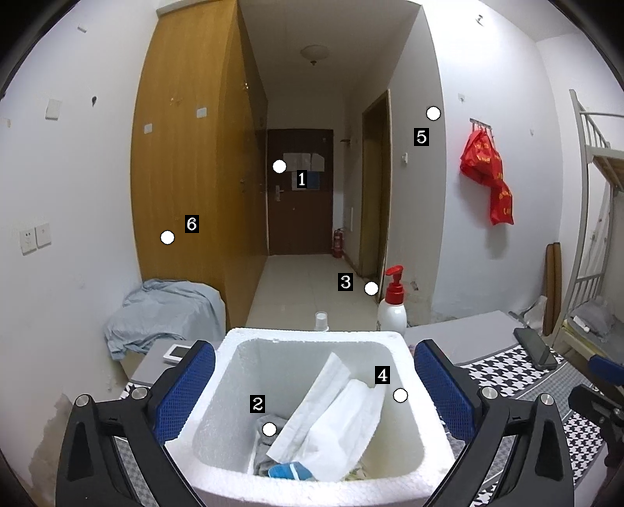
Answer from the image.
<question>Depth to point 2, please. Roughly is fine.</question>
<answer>0.2 metres</answer>
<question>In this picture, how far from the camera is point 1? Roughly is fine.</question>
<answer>3.5 metres</answer>
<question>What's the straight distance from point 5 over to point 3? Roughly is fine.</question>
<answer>1.9 metres</answer>
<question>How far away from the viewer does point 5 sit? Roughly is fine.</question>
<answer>1.1 metres</answer>
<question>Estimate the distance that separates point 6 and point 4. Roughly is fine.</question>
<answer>1.4 metres</answer>
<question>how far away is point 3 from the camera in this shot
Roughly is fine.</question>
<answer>2.6 metres</answer>
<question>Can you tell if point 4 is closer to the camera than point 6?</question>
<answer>yes</answer>
